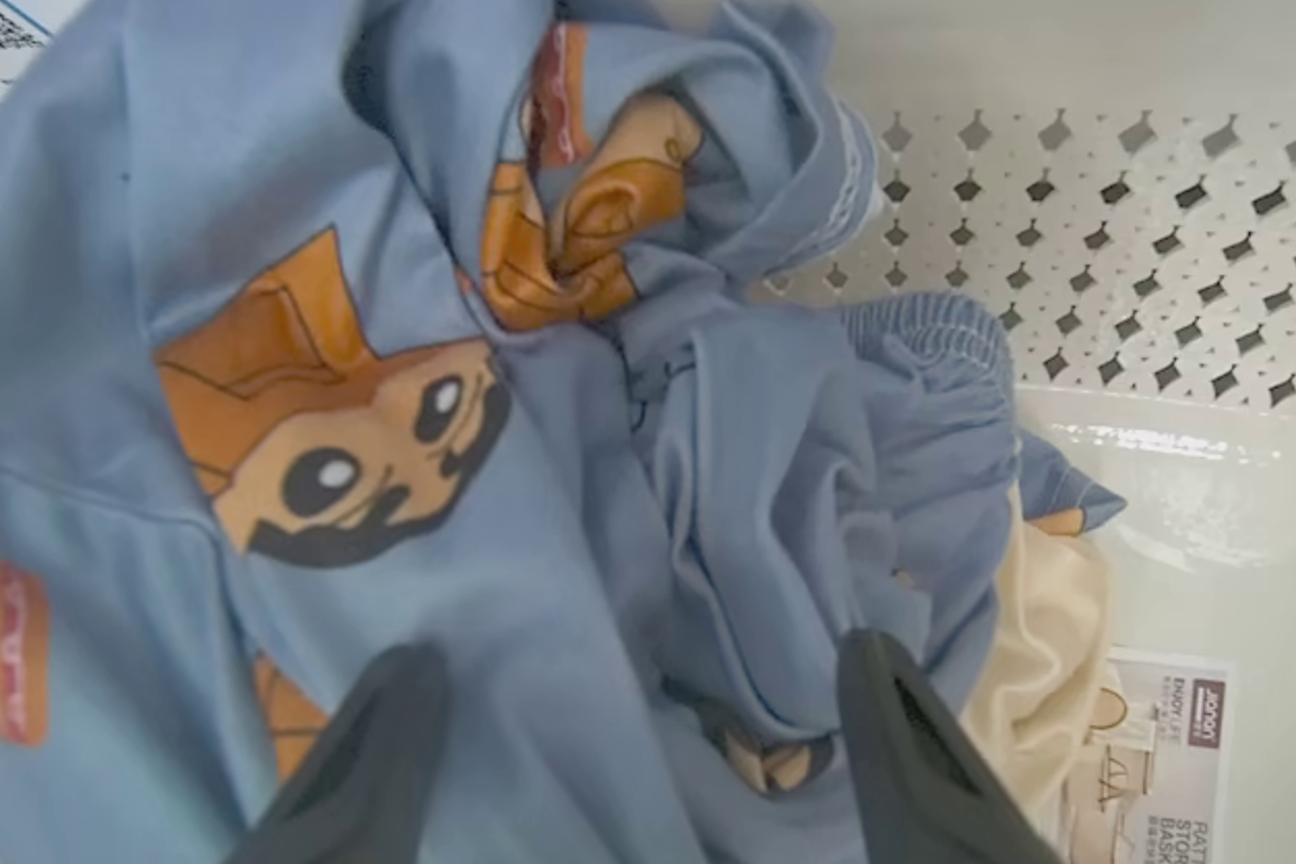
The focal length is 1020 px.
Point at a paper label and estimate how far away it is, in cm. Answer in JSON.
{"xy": [1146, 782], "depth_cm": 21.5}
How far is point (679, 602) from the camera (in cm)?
10.9
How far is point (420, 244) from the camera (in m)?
0.11
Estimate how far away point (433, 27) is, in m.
0.11
